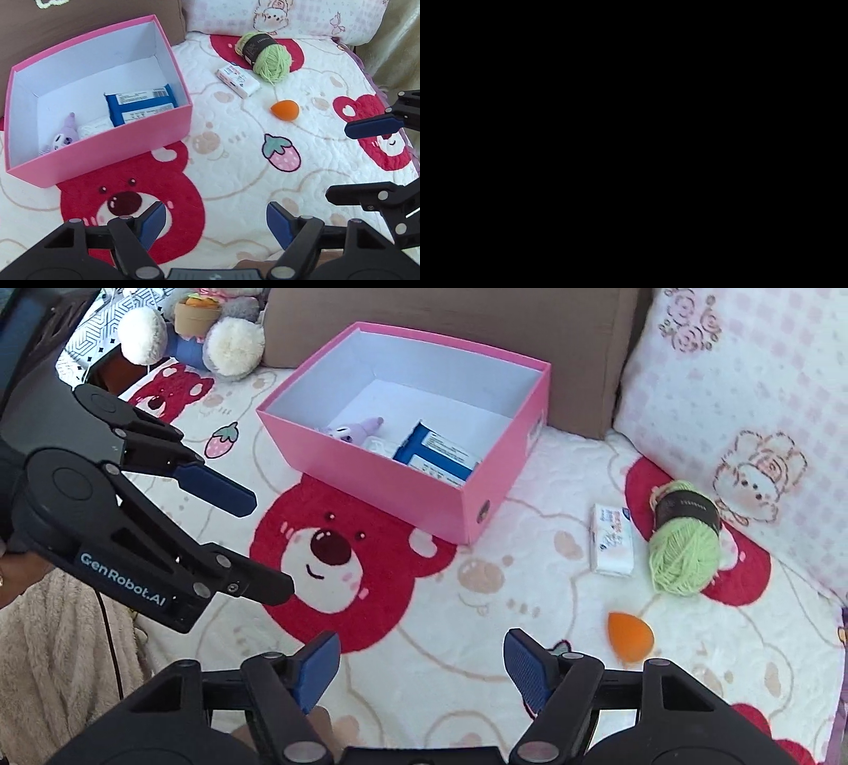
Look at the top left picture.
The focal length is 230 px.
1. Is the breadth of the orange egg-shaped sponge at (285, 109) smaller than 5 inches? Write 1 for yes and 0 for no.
1
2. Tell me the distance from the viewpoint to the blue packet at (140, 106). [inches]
13.9 inches.
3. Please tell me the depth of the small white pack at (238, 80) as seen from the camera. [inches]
16.6 inches.
